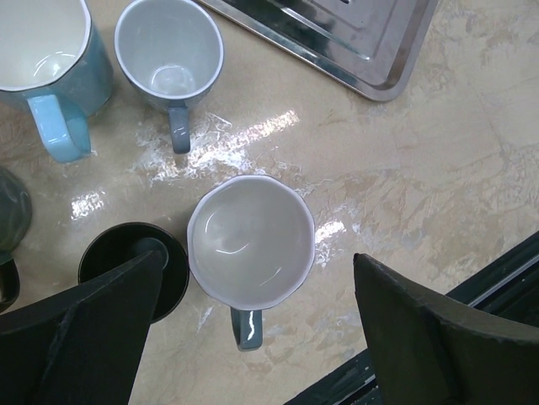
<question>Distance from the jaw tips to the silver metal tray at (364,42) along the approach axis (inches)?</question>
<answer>Close to 11.0 inches.</answer>
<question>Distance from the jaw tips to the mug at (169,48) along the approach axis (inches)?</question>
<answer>Close to 7.5 inches.</answer>
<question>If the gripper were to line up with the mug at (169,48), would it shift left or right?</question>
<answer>The mug at (169,48)? left.</answer>
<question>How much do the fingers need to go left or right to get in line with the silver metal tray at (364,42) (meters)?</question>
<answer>I'd say 0.105 meters right.</answer>
